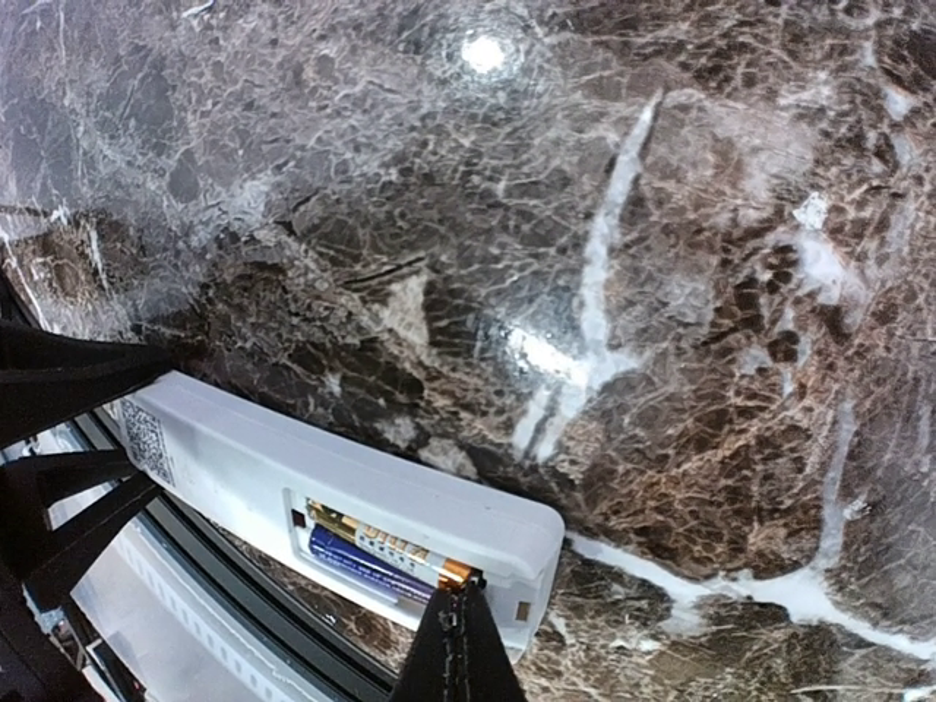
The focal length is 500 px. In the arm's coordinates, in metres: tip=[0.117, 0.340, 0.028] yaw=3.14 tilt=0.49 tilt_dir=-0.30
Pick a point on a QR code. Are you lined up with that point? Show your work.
QR code: pixel (144, 430)
Where the gripper would land: (496, 550)
Offset right in the image ≈ -0.110 m
Offset up in the image ≈ 0.014 m
Image right, in the arm's axes = (cos(yaw), sin(yaw)) = (cos(3.14), sin(3.14)) = (-1.000, 0.002)
Image up, in the arm's axes = (-sin(yaw), cos(yaw)) = (-0.002, -1.000)
Move = offset right × image right + offset up × image up = -0.110 × (-1.000, 0.002) + 0.014 × (-0.002, -1.000) = (0.110, -0.014) m
Goal = tip + move = (0.117, 0.340) + (0.110, -0.014) = (0.227, 0.326) m
Distance to move = √(0.110² + (-0.014)²) = 0.111 m
Lined up (within 0.02 m)? 0.111 ≥ 0.02, so no
